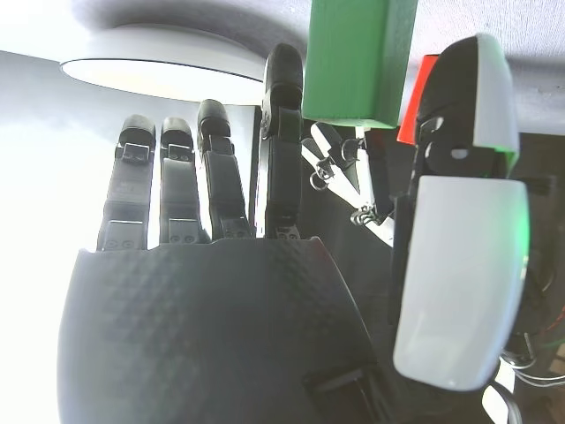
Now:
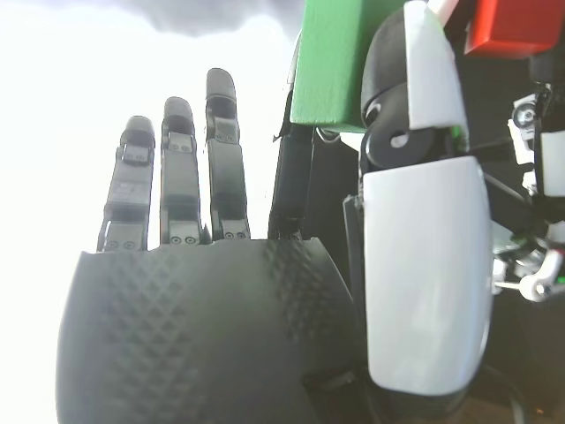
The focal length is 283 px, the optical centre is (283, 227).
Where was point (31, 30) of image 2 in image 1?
[27, 154]
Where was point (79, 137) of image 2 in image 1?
[59, 226]
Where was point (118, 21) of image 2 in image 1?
[92, 142]
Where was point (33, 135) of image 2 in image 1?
[23, 228]
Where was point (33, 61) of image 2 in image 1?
[27, 175]
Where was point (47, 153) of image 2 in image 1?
[32, 240]
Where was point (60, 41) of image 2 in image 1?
[48, 159]
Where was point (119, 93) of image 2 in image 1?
[92, 191]
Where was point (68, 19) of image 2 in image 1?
[55, 145]
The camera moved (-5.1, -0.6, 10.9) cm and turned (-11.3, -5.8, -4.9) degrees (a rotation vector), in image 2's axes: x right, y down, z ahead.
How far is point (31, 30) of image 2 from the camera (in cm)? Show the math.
Match in image 1: (27, 154)
Lens distortion: too large to triangulate
Depth: about 24.6 cm
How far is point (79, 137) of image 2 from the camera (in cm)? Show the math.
Match in image 1: (59, 226)
Lens distortion: too large to triangulate
Depth: about 30.9 cm
